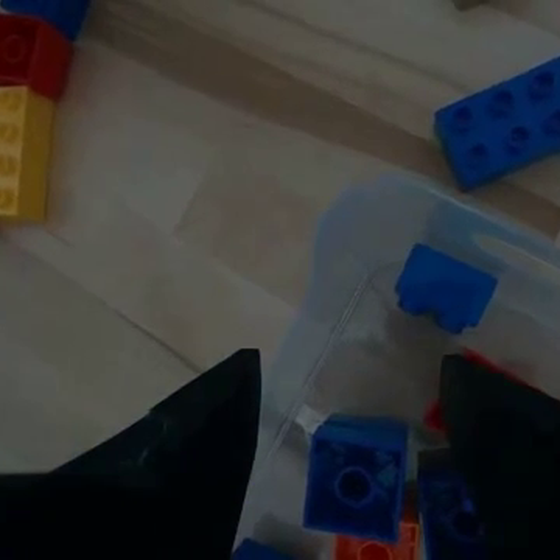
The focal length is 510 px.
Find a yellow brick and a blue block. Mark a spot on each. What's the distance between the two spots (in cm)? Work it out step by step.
Yellow brick: pixel (5, 185), depth ≈ 24.2 cm
Blue block: pixel (548, 109), depth ≈ 19.1 cm
Difference across the image ≈ 23.9 cm
Depth difference = 24.2 − 19.1 = 5.1 cm
Total distance = √(difference across the image² + depth difference²) = √(23.9² + 5.1²) = 24.4 cm
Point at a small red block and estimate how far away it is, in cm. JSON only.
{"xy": [27, 53], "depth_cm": 24.0}
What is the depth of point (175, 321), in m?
0.24
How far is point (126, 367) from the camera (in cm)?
24.3
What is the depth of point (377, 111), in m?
0.23
